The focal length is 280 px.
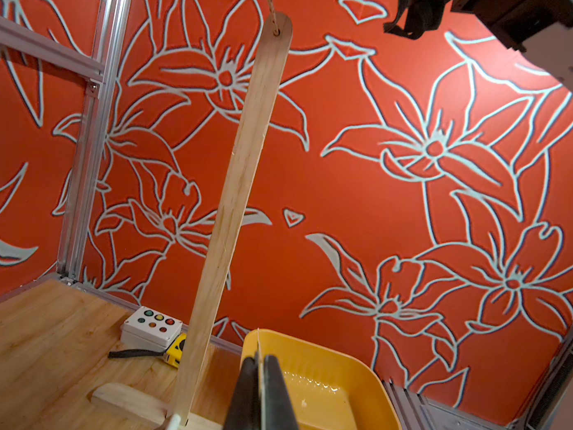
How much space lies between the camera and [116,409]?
340 millimetres

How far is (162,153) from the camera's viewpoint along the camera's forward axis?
0.550 metres

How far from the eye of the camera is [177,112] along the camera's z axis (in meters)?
0.534

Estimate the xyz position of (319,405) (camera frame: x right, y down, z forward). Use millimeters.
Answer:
(54, 301, 481)

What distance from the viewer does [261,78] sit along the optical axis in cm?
25.1

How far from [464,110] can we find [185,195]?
1.764 ft

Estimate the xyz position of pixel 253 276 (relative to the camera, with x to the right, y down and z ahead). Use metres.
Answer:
(-0.072, 0.121, 0.589)

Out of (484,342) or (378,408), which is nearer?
(378,408)

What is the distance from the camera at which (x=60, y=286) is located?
50.3cm

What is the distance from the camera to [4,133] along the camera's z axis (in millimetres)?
379

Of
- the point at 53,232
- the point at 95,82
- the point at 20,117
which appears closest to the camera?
the point at 20,117

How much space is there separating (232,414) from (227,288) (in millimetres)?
551

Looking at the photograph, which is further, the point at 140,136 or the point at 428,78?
the point at 140,136

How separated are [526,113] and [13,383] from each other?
856mm

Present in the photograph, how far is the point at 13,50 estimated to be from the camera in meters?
0.355

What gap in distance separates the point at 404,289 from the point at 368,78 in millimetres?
385

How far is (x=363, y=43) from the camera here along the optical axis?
499 millimetres

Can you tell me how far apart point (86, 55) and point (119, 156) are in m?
0.178

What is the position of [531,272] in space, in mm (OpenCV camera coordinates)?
(452, 101, 564)

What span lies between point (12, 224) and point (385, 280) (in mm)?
689

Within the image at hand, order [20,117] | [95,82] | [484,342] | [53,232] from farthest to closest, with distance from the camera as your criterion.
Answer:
[484,342], [53,232], [95,82], [20,117]

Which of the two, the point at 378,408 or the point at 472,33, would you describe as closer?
the point at 378,408

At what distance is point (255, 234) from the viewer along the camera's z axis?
572mm
